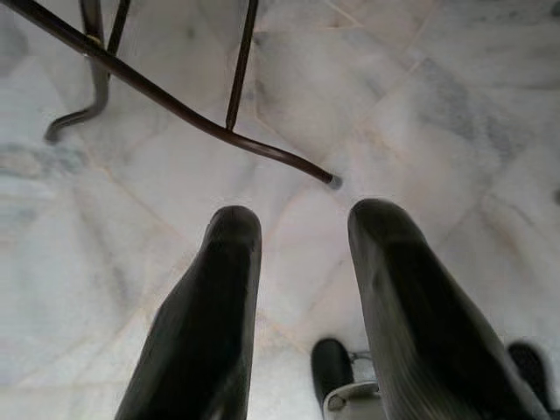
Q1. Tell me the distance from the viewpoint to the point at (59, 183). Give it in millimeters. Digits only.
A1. 768

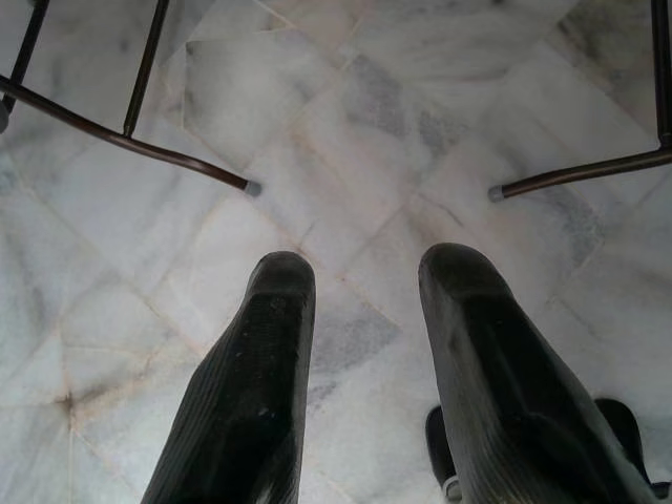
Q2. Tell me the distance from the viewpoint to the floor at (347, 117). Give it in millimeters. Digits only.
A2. 816

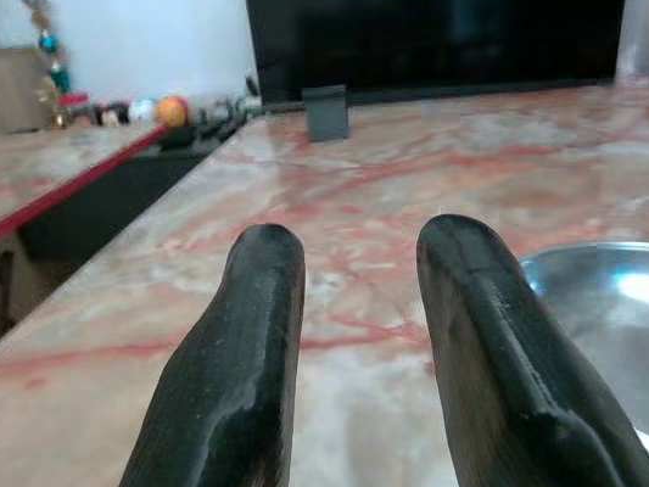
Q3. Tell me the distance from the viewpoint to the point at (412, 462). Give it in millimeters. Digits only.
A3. 242

